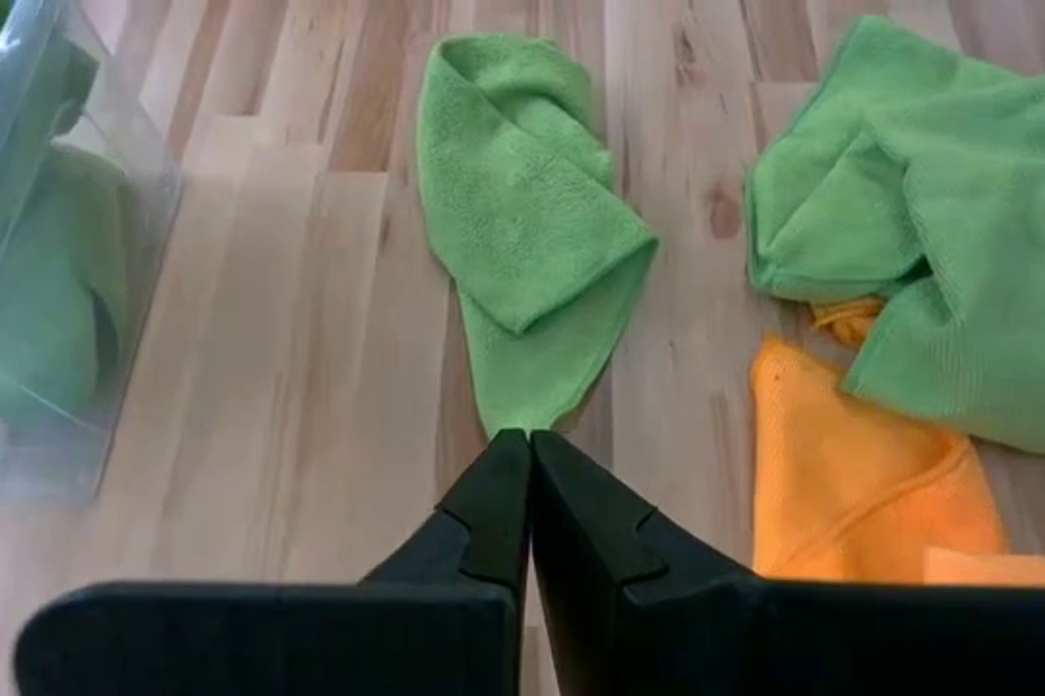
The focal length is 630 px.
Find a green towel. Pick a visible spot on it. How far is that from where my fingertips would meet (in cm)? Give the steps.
Where the fingertips would meet: pixel (534, 464), depth ≈ 11.0 cm
Green towel: pixel (542, 244), depth ≈ 32.7 cm
Forward = object depth − fingertip depth = 32.7 − 11.0 = 21.7 cm
Right of the fingertips ≈ 2.4 cm
Down from the fingertips ≈ -7.6 cm
Straight-line distance = √(forward² + right² + down²) = √(21.7² + 2.4² + (-7.6)²) = 23.1 cm
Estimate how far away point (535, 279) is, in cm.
32.3
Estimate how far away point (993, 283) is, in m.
0.265
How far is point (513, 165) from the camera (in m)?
0.340
